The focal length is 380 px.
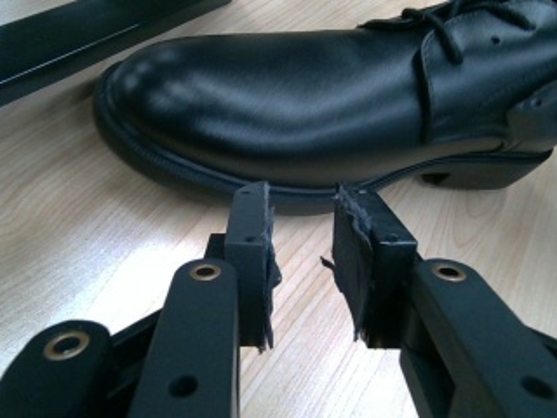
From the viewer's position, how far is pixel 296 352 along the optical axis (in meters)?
0.170

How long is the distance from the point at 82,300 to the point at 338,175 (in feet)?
0.392

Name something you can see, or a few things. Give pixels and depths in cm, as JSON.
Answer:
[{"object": "toe cap", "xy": [244, 96], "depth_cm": 15.1}]

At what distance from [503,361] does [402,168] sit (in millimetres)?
151

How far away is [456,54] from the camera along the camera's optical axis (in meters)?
0.170

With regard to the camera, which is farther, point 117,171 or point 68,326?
point 117,171

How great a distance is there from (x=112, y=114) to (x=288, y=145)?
0.073 meters

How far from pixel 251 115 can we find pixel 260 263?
0.087 meters

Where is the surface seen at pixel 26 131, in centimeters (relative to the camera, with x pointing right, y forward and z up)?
(-11.2, 16.4, 3.5)

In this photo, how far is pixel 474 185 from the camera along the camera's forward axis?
0.251 meters

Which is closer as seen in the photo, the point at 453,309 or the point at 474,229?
the point at 453,309

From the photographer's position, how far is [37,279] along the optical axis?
142mm

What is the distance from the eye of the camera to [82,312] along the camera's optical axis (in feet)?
0.469

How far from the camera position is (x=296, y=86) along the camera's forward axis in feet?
0.528

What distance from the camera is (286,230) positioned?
195mm

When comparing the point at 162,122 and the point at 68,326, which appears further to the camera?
the point at 162,122

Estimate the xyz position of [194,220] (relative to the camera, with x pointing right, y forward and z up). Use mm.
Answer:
(-40, 177, -5)

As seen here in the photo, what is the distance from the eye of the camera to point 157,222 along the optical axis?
0.170 metres
